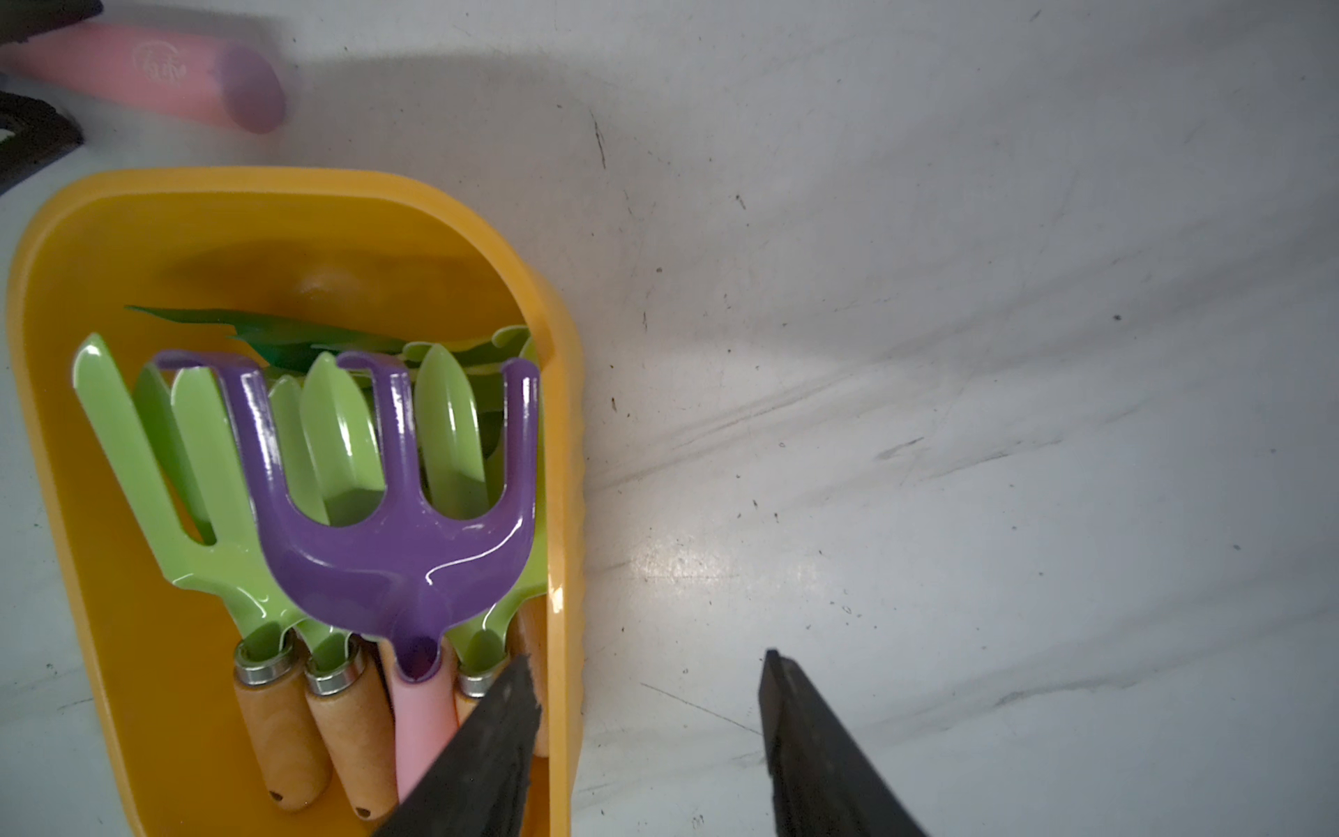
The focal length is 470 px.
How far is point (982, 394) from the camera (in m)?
0.163
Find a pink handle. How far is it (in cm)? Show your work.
Pixel: (425, 702)
Edge pixels: (395, 721), (455, 714)
Size in the image = √((455 − 395)² + (721 − 714)²) = 60 px
Actual size ≈ 1.9 cm
Depth = focal length × actual size / size in the image = 470 × 1.9 / 60 = 14.9 cm
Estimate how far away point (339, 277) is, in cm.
17.3
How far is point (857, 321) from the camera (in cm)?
16.3
